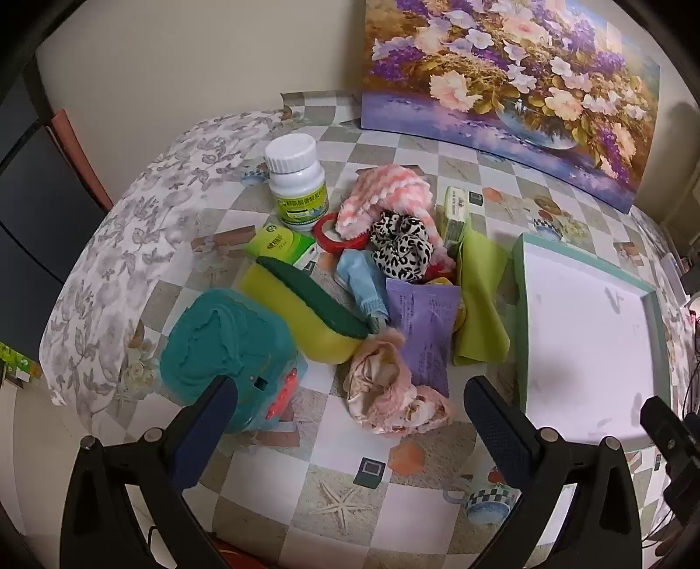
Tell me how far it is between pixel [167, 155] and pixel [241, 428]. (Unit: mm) 640 millimeters.
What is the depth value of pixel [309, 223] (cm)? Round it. 28 centimeters.
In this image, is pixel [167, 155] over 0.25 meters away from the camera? Yes.
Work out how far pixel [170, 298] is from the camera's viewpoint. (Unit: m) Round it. 0.27 meters.
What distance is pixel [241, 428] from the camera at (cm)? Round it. 13 centimeters.
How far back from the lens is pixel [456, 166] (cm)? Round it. 35 centimeters.
